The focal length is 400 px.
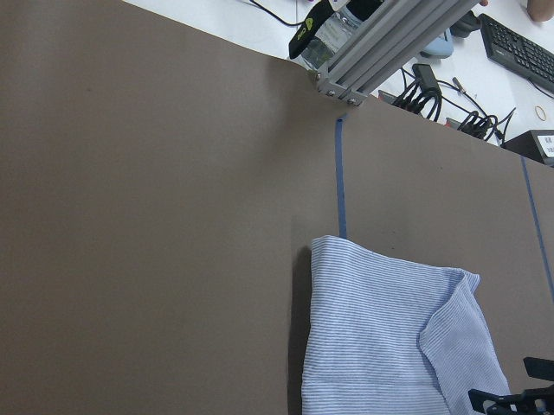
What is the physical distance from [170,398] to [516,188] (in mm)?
620

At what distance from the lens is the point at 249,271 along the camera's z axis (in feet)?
1.25

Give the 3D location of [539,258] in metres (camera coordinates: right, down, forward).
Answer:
(0.410, 0.075, 0.628)

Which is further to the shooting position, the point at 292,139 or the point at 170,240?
the point at 292,139

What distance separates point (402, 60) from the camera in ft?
1.47

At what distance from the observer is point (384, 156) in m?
0.53

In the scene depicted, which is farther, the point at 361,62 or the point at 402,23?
the point at 361,62

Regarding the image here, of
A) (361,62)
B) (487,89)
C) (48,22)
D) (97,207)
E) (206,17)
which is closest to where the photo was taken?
(97,207)

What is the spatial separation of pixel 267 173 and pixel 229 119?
0.07m

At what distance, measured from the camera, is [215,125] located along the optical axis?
1.365ft

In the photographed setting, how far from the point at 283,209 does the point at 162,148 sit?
5.35 inches

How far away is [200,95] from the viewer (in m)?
0.42

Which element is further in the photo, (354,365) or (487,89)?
(487,89)

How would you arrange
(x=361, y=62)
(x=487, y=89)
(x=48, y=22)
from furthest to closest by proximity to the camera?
(x=487, y=89), (x=361, y=62), (x=48, y=22)

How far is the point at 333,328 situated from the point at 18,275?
0.26 m

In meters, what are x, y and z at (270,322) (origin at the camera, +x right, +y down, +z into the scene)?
(-0.006, 0.104, 0.374)

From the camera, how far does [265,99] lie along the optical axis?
0.46m

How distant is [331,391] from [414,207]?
0.27 meters

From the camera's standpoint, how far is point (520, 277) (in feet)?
1.93

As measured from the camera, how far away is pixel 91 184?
337mm

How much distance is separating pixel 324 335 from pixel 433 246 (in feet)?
0.74

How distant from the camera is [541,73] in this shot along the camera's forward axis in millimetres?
1090

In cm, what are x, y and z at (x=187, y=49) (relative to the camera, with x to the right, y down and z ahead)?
(-9.6, -17.2, 43.0)
